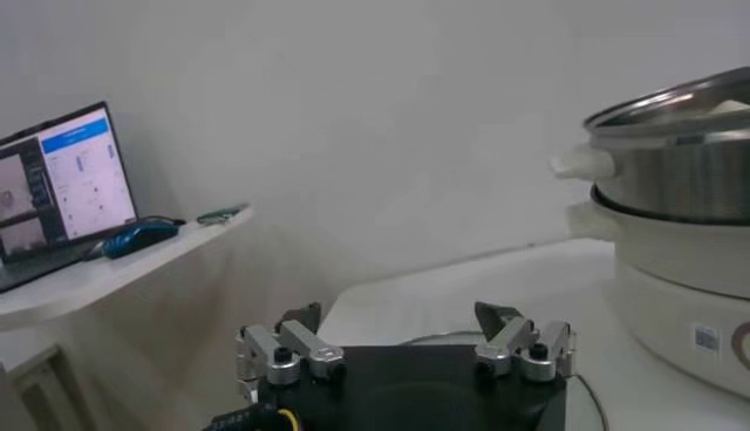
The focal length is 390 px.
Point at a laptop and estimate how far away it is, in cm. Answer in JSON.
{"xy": [66, 199], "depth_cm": 74.4}
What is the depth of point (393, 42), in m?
0.64
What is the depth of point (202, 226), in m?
0.56
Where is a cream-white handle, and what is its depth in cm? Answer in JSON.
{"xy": [584, 163], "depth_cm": 33.8}
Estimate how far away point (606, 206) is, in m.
0.35
